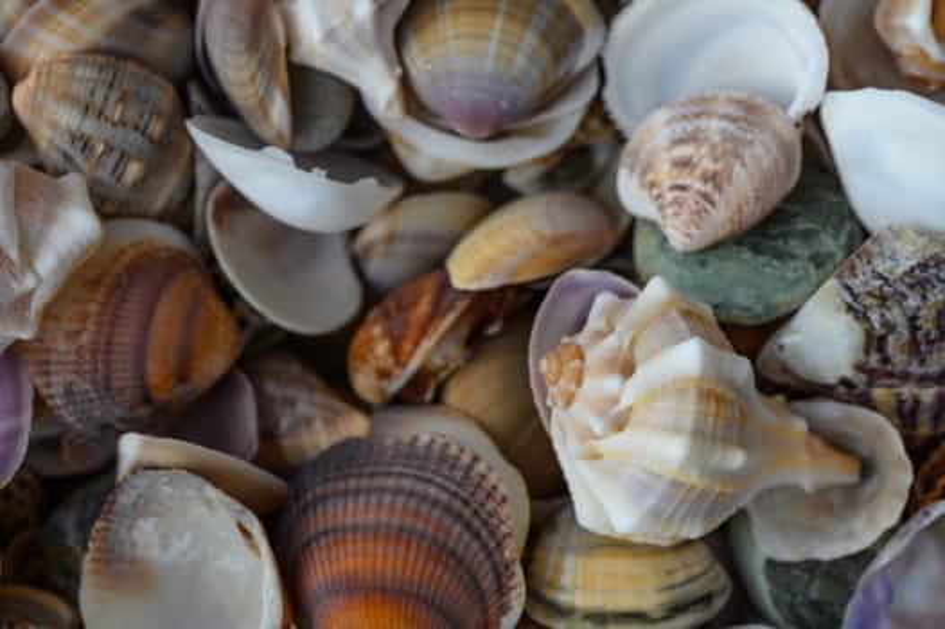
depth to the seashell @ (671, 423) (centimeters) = 21.7
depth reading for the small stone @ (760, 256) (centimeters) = 24.3
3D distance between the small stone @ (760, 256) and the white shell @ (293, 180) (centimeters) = 6.9
